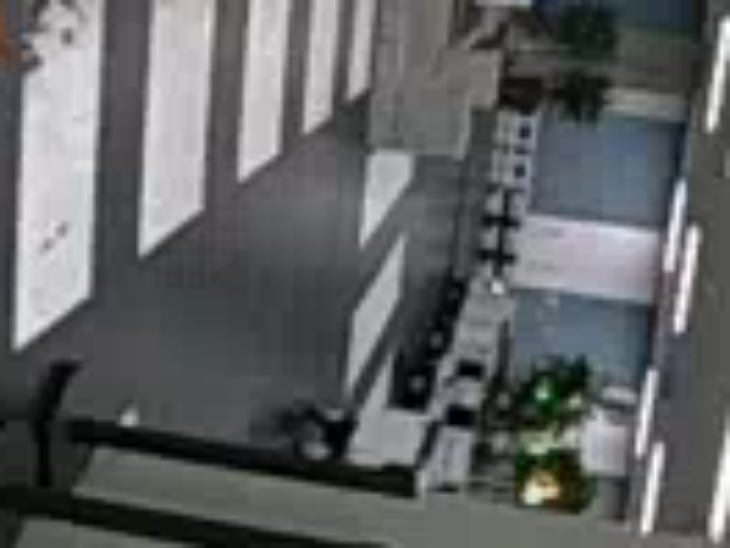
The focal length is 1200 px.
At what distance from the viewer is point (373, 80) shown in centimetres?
668.8

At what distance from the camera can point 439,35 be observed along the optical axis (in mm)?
7554

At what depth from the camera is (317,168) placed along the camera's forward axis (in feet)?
18.42

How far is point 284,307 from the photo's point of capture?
5.38m

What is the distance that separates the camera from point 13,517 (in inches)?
106.80

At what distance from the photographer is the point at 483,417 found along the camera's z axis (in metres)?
10.74

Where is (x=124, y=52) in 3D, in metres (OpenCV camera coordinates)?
(-0.610, -0.564, 3.000)

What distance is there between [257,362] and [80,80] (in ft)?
7.84

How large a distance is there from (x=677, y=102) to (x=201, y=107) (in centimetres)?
1195.9

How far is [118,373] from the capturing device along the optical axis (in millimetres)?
3363

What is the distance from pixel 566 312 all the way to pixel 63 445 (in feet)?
42.20

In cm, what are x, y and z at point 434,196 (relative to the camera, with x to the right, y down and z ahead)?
(60.4, -69.7, 1054.7)

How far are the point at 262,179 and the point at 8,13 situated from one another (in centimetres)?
225.7

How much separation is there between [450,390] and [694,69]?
21.471ft

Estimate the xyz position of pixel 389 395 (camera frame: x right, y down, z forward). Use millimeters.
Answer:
(198, 959, 9813)

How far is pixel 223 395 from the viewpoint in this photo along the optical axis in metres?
4.55

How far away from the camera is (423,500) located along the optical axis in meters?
3.23

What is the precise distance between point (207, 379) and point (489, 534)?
1487 millimetres
